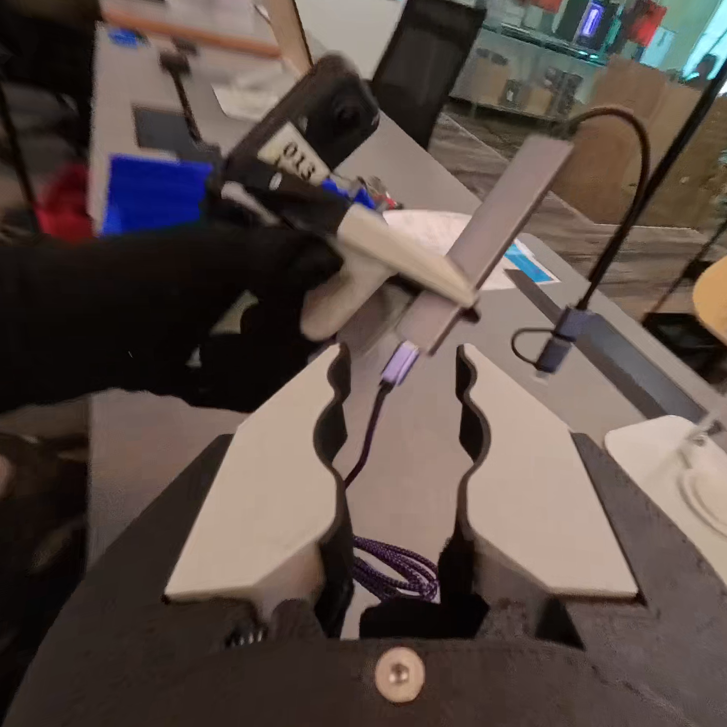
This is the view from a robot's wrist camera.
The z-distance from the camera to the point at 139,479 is 0.33 m.
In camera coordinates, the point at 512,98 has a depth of 4.96 m.
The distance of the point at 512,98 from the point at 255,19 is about 4.19 m.
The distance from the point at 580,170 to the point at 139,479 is 3.79 m.
